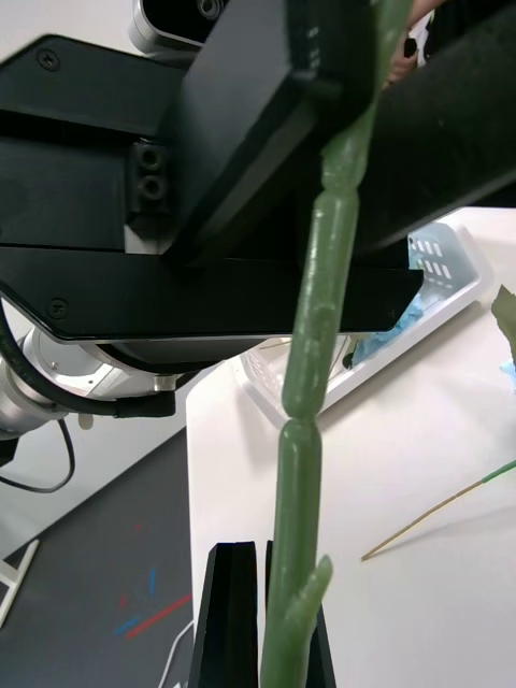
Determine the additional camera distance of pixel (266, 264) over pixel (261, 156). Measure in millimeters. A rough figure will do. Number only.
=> 37
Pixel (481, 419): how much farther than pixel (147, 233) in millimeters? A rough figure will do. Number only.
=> 334
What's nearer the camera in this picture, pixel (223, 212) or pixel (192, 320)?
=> pixel (223, 212)
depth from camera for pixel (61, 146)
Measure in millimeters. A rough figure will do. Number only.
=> 98
